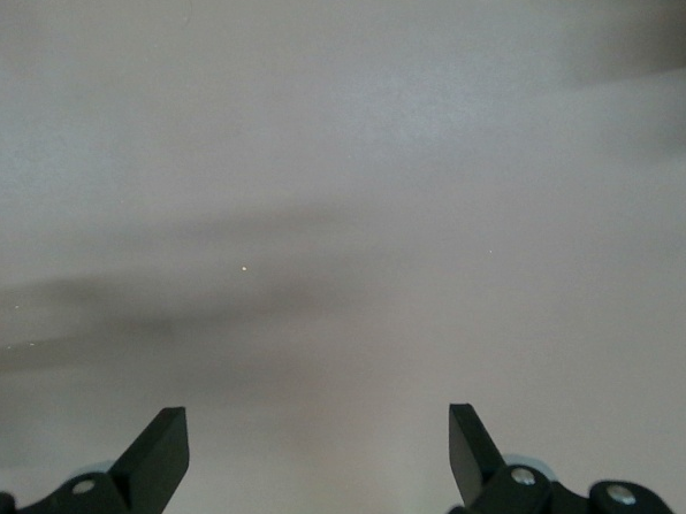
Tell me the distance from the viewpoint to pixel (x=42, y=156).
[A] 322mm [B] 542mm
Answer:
[B]
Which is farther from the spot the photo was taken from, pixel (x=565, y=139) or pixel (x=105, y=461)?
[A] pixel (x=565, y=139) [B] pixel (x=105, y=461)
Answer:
[B]
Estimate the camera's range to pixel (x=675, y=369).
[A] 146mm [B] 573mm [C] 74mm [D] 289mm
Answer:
[B]
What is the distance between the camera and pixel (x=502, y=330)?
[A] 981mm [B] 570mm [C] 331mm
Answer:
[B]
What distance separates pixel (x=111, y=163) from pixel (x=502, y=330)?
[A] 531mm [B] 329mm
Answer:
[A]
